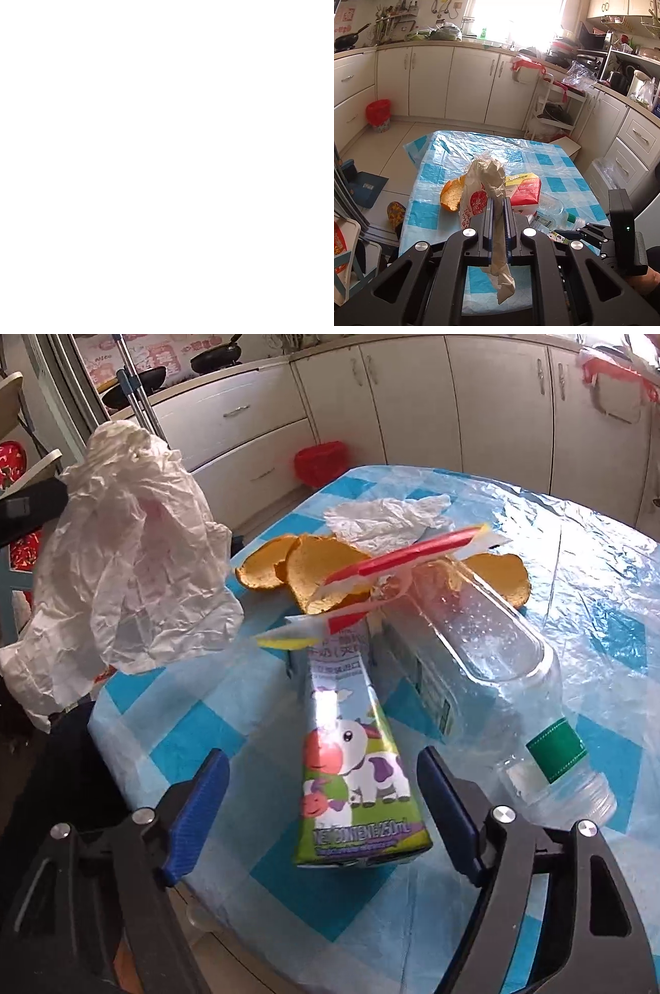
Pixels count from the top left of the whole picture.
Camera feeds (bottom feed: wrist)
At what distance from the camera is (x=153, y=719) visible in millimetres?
205

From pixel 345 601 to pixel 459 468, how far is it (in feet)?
4.061

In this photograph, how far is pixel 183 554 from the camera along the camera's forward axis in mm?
132

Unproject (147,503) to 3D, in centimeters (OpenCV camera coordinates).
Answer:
(-7.9, -7.1, 10.6)

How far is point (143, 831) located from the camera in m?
0.061

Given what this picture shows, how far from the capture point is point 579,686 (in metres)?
0.148

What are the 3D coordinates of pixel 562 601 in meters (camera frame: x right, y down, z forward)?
(0.179, -0.050, 0.189)

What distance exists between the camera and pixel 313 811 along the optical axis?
9.7 cm

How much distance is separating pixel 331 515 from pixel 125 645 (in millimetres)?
200

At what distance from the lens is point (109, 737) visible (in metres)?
0.203

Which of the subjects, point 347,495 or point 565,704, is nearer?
point 565,704

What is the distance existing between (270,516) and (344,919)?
150.7 centimetres

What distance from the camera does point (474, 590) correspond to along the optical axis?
139 millimetres

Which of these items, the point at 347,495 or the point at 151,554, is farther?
the point at 347,495

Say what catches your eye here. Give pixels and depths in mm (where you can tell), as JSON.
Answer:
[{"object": "crumpled tissue", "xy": [383, 520], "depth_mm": 253}, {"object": "clear plastic bottle", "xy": [500, 649]}]

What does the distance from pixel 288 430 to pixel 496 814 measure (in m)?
1.595

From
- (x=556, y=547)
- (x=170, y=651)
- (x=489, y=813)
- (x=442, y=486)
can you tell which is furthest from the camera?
(x=442, y=486)

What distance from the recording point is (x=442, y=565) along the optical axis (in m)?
0.151
